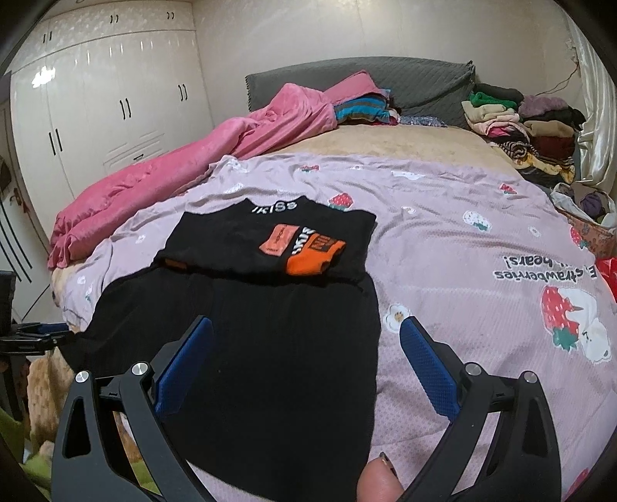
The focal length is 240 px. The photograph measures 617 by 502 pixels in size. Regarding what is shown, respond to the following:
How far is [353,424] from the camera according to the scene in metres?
0.16

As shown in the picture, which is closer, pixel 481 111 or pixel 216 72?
pixel 481 111

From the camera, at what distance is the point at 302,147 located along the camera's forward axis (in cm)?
108.1

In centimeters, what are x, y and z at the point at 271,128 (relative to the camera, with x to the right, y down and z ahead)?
(-18.4, -65.4, 109.9)

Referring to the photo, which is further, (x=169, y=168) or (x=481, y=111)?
(x=481, y=111)

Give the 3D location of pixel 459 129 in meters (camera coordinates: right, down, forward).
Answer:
(1.147, -0.929, 1.322)

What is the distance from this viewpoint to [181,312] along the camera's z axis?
275mm

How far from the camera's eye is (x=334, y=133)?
4.274 feet

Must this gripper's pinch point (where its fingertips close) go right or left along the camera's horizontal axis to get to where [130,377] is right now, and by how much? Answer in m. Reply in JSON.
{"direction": "left", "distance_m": 0.063}

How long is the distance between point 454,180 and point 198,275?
641mm

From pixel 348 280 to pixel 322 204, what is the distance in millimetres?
210

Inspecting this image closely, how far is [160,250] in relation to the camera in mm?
389

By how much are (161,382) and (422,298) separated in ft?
0.89

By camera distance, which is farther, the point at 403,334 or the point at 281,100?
the point at 281,100

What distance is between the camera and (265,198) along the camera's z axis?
0.54 meters

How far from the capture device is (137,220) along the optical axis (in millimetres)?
580

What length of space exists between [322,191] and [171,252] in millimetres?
355

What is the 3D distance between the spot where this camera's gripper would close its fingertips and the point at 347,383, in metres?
0.10

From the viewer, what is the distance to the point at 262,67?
1.96 meters

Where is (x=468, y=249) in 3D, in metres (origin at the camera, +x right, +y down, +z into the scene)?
(0.257, -0.007, 0.312)

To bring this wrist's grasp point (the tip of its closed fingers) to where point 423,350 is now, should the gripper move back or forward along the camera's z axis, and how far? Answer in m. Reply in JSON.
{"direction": "back", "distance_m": 0.045}

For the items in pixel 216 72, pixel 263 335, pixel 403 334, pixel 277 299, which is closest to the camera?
pixel 403 334

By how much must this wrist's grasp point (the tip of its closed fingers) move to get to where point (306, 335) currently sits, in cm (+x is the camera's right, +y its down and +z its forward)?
(-0.1, 4.7, 10.4)

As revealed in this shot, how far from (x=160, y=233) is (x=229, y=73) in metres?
2.69

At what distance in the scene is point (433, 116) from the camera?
1.52m

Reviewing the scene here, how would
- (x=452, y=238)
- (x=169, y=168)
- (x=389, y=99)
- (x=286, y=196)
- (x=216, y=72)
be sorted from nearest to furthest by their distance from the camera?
(x=452, y=238) < (x=286, y=196) < (x=169, y=168) < (x=389, y=99) < (x=216, y=72)

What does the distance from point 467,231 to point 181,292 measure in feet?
1.57
